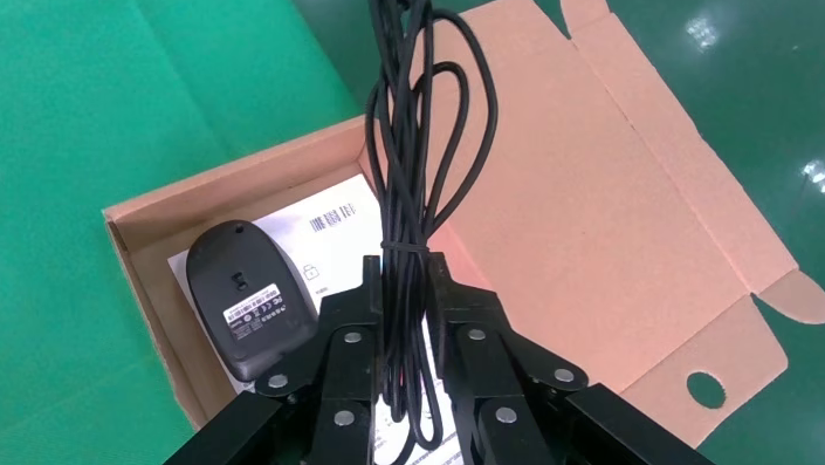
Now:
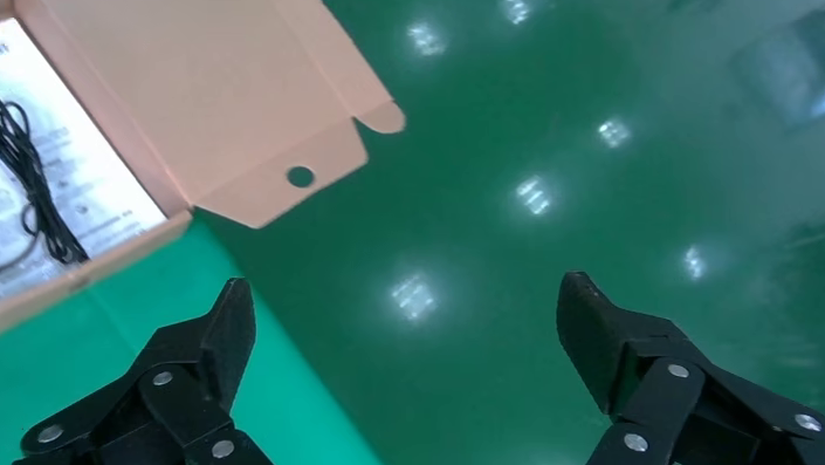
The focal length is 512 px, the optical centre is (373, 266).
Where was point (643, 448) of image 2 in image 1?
on the gripper
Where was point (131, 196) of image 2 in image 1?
hidden
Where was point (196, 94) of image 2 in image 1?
[576, 279]
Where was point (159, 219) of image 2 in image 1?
hidden
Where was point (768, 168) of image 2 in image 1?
out of view
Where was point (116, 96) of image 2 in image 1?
[492, 288]
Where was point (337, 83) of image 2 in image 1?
[729, 248]
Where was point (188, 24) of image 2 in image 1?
[561, 185]
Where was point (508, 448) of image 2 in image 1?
out of view
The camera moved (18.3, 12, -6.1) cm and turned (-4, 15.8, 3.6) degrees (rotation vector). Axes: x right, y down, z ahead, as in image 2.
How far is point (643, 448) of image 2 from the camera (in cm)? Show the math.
In image 1: it moves with the camera, so can't triangulate
Estimated depth ≈ 8.3 cm
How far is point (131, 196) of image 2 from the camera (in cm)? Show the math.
In image 1: hidden, so can't triangulate
Estimated depth ≈ 42.7 cm
